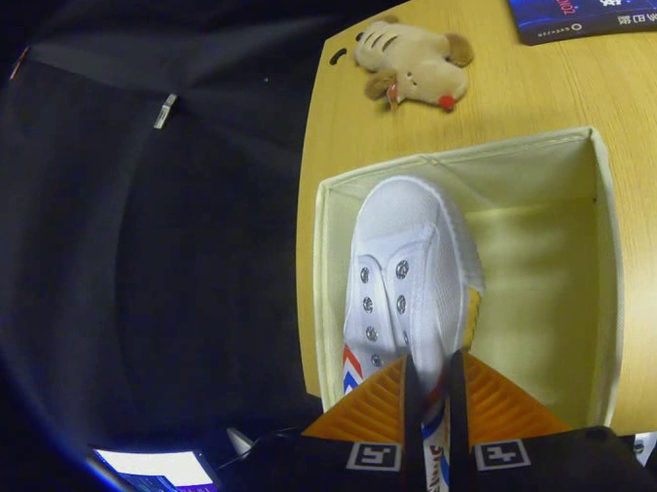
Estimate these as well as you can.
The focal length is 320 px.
Range to the white shoe at (404, 270)? [millimetres] A rough figure will do. Answer: 154
Estimate the true distance between the point at (260, 224) and the white shoe at (404, 270). [millimetres] A rough figure will do. Answer: 840
Could you estimate how far the point at (370, 258) is from the camera? [millimetres] A rough figure will do. Answer: 174
Please report how much more distance separates the camera from the point at (260, 224) than from the point at (422, 118). [millimetres] A rough figure will do. Answer: 564
How far is the point at (329, 211) from where the picture was taken? [millimetres] A rough figure will do. Answer: 245
Report the point-to-point distance between the point at (329, 211) and the point at (628, 301). [millimetres] A rough figure will do. Answer: 289
Can you tell me whether the point at (629, 113) or the point at (406, 376) is closer to the camera? Answer: point at (406, 376)
For this image, determine the depth of the point at (628, 301). [millimetres] A rough figure will do. Answer: 194
